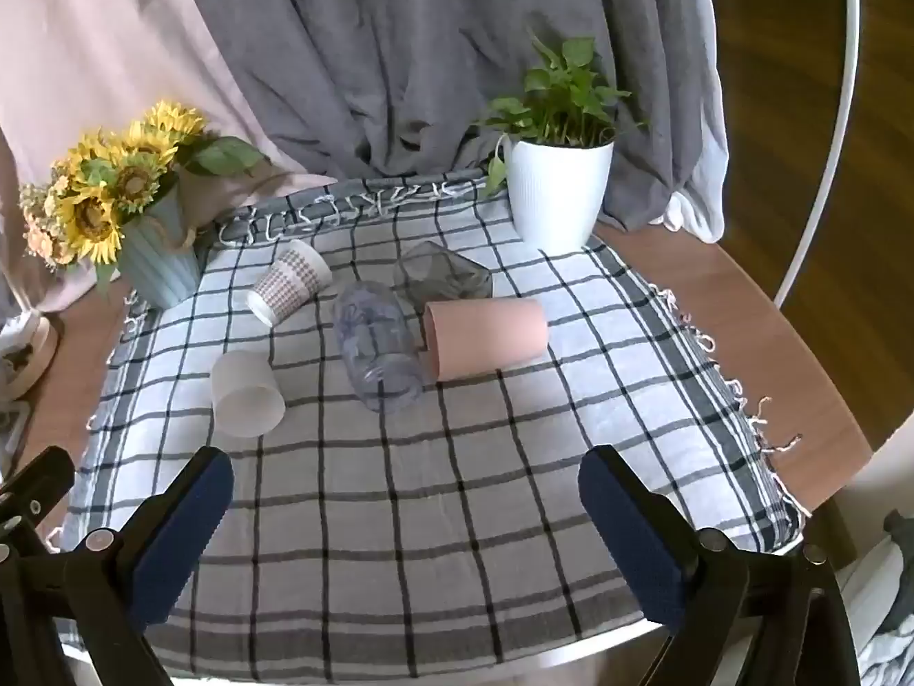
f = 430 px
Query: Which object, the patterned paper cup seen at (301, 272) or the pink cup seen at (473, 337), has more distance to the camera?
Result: The patterned paper cup.
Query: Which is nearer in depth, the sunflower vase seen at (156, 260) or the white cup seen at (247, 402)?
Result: The white cup.
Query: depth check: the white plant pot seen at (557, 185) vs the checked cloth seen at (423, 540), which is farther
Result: The white plant pot.
